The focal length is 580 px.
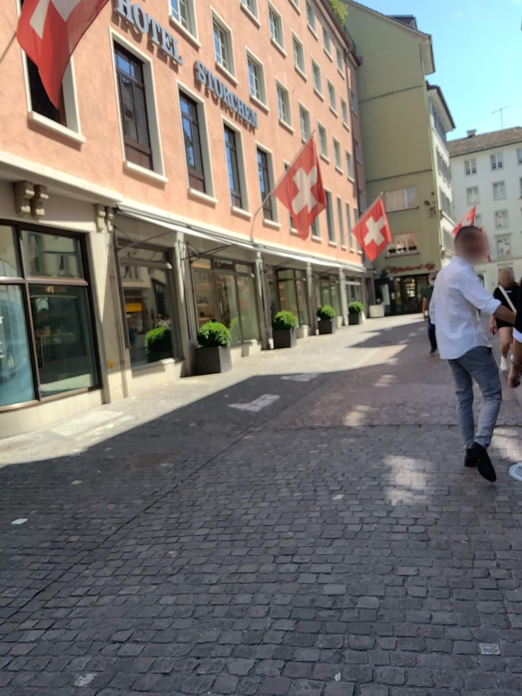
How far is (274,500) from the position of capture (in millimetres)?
4008

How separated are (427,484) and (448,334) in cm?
105

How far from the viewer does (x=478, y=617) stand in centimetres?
234

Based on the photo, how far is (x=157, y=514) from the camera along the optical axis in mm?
4023

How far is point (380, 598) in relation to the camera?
2.54 metres

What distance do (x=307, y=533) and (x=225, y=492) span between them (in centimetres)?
109

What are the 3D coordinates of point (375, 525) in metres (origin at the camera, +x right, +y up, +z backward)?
(0.65, -1.03, -3.38)

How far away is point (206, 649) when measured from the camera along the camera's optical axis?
90.3 inches

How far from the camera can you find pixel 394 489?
3973 millimetres

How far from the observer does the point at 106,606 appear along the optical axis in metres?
2.77

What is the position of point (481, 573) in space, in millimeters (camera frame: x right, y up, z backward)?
(1007, -1046, -2684)

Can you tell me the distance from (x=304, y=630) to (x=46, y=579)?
1.58 m

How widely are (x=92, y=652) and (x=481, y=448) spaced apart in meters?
2.87

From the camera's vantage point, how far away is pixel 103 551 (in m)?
3.46

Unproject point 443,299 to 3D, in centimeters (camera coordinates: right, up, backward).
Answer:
(127, 33, -411)

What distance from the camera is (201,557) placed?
10.5 ft
